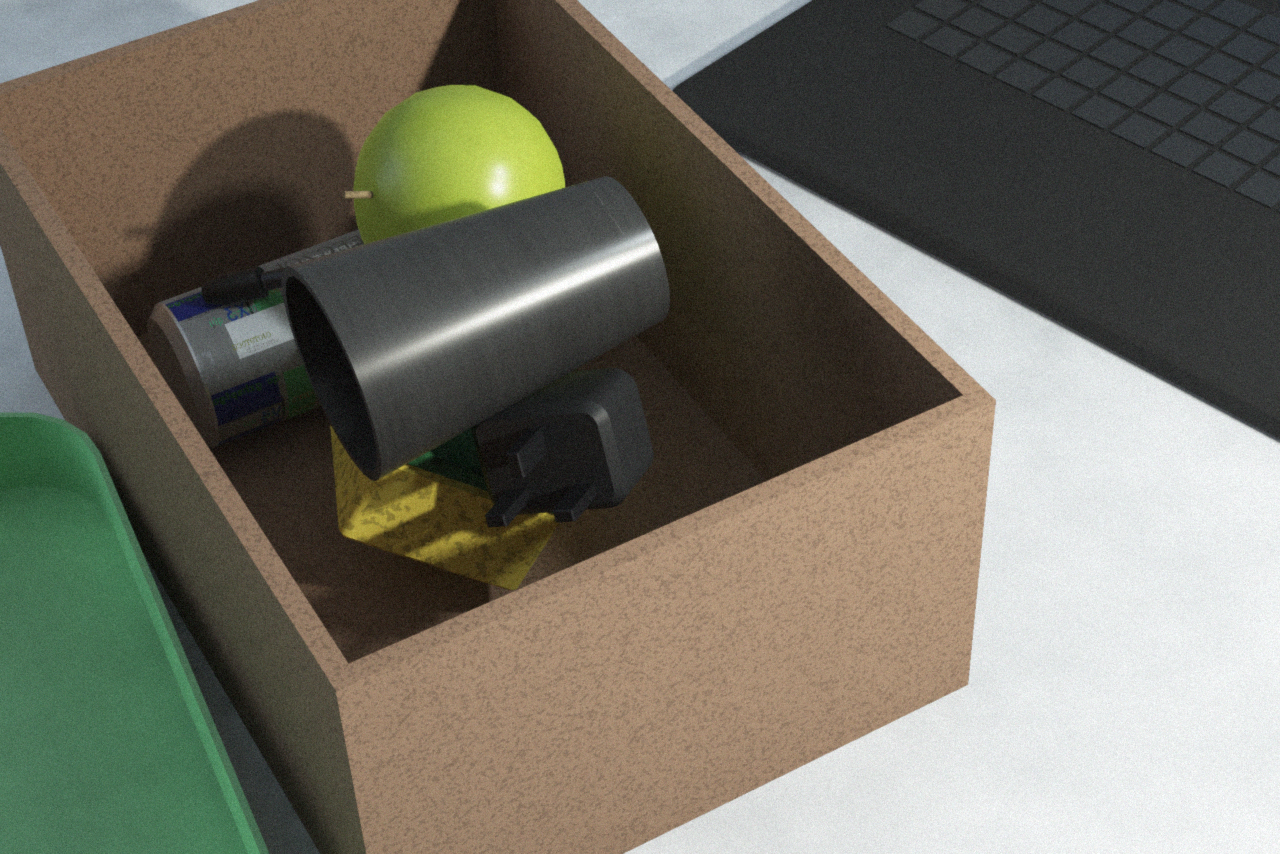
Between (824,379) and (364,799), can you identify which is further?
(824,379)

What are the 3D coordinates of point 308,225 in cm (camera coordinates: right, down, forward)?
(-12.3, -7.5, 86.1)

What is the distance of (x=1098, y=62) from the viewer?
0.944 m

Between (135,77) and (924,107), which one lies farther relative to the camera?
(924,107)

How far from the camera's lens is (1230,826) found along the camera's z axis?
67.7cm

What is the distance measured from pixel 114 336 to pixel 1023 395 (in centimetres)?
32.3

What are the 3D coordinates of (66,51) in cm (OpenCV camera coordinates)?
(-24.7, -16.2, 99.6)

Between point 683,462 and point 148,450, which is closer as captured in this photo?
point 148,450

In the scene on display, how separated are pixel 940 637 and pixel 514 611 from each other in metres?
0.165

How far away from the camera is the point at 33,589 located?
2.489 feet

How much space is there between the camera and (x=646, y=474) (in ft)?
2.588

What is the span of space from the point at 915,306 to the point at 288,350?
233 mm

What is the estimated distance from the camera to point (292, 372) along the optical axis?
0.783 meters

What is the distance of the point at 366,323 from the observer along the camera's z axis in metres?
0.633

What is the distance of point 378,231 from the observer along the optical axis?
2.448 feet

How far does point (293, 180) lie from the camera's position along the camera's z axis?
845 mm

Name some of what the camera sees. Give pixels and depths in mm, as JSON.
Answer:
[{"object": "plug", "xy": [565, 448], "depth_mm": 678}]

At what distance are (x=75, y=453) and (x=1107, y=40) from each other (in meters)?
0.455
